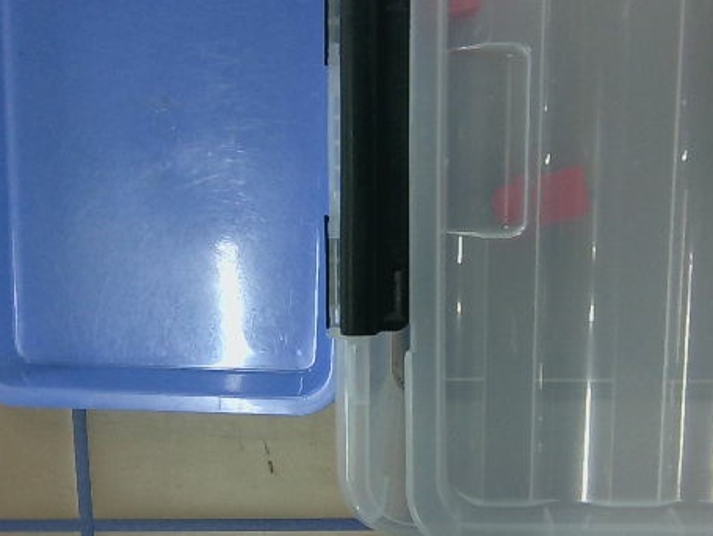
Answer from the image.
Prompt: i need the depth for point <177, 458>
Response: About 21 inches.

Prompt: Give an estimate of the distance between point <265, 309> and point <18, 372>.
Response: About 7 inches.

Prompt: Estimate depth: point <265, 309>.
Response: About 20 inches.

Prompt: Tell me the distance from the camera to point <191, 47>.
Response: About 19 inches.

Prompt: Point <90, 400> and point <425, 91>: which of them is farther from the lens?
Response: Point <90, 400>.

